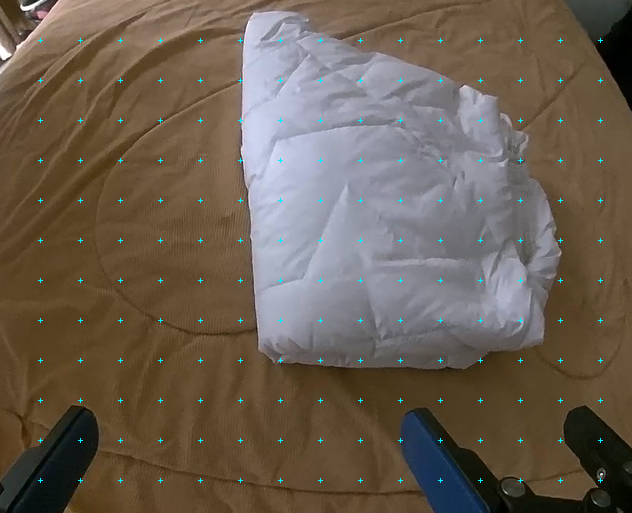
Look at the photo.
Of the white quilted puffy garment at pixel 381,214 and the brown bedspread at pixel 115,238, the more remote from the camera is the brown bedspread.
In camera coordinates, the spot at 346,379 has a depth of 34.0 cm.
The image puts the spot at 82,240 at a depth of 34.9 cm.
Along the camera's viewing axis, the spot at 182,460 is 28.5 cm out.
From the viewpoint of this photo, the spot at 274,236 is 29.9 cm away.
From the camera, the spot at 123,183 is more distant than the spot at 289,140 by 6.3 cm.
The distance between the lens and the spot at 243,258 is 36.7 cm.
